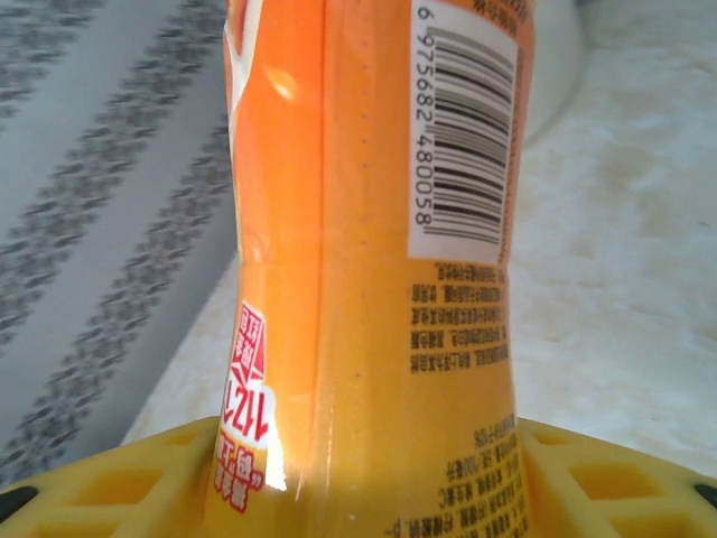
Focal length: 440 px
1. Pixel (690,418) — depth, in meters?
approximately 0.23 m
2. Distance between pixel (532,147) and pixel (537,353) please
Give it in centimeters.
approximately 20 cm
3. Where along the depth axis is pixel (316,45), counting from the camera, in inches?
approximately 2 in
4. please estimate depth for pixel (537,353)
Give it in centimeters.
approximately 30 cm
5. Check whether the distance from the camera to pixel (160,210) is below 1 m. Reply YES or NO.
YES
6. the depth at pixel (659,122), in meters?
approximately 0.33 m
